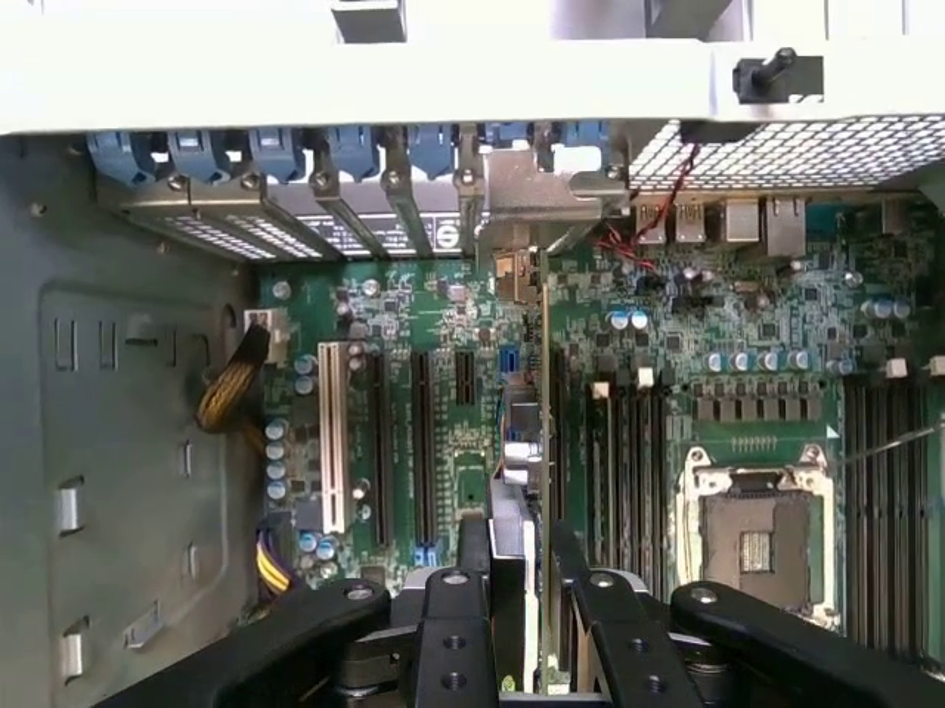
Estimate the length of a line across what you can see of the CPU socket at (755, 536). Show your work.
Real span ≈ 7.8 cm
Edge pixels: (673, 539), (834, 535)
Span in pixels = √((834 - 673)² + (539 - 535)²) = 161 px
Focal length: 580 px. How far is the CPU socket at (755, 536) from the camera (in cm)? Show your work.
Depth = focal length · real span / span in pixels = 580 · 7.8 / 161 = 28.1 cm
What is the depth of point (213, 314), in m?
0.241
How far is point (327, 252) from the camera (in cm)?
25.2
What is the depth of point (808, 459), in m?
0.273
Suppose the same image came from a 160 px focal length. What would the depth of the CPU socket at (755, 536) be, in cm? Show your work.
Depth = focal length · real span / span in pixels = 160 · 7.8 / 161 = 7.8 cm
